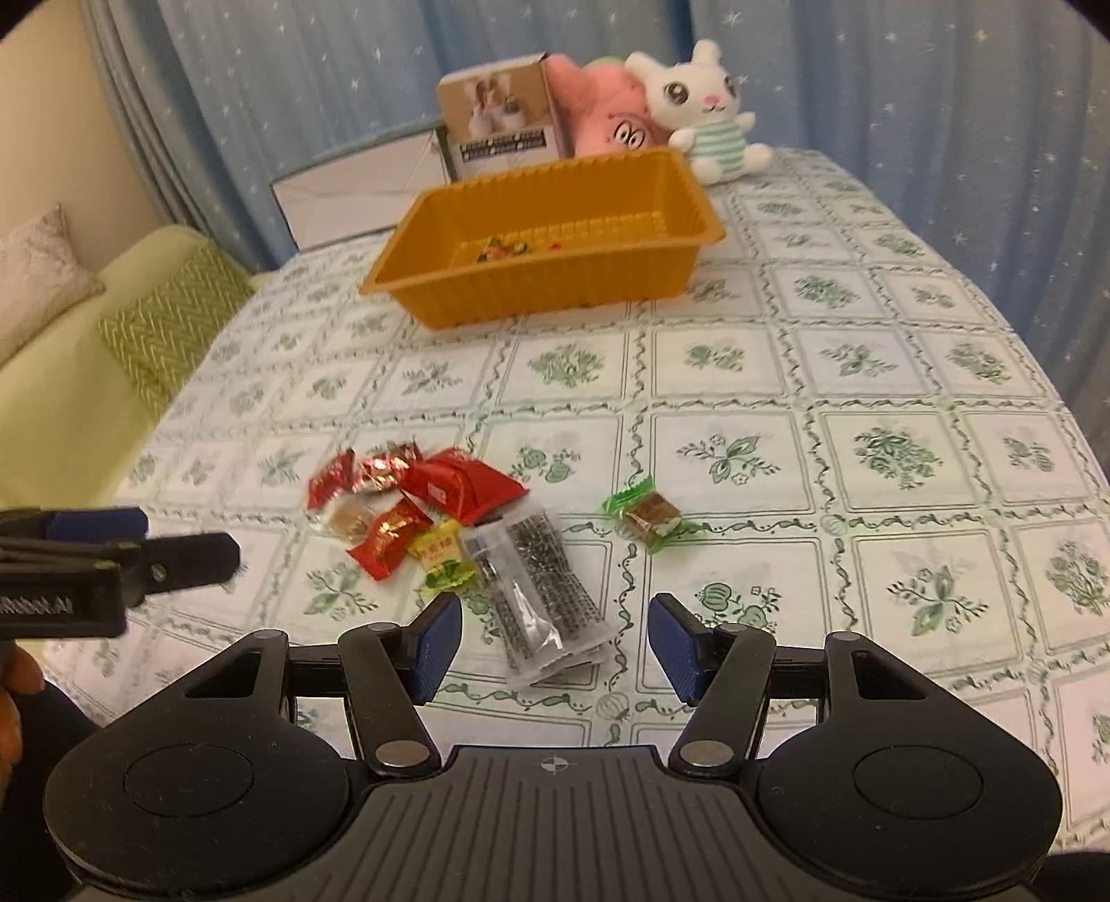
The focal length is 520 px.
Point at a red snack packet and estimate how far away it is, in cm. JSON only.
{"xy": [379, 556], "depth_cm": 25.6}
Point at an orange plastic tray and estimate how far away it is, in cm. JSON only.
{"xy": [630, 220], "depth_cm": 46.8}
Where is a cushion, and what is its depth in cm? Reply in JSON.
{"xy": [159, 339], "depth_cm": 96.5}
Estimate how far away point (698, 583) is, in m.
0.225
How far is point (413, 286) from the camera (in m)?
0.348
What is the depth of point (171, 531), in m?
0.325
